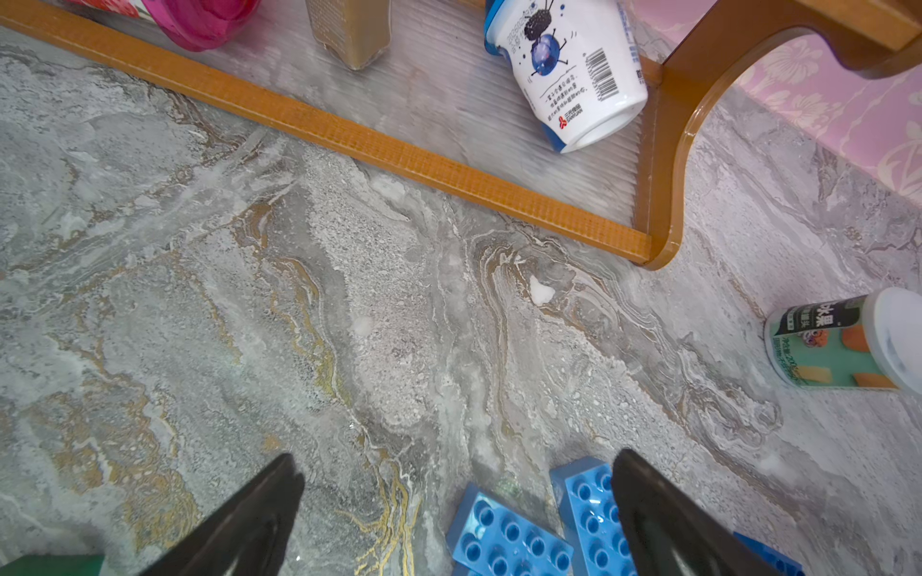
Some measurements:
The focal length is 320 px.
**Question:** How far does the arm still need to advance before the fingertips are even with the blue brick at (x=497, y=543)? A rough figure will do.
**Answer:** 3 cm

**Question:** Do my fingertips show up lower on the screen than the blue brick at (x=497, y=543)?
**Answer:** nope

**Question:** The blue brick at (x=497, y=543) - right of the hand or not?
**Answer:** yep

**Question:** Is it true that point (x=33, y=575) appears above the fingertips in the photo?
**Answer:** nope

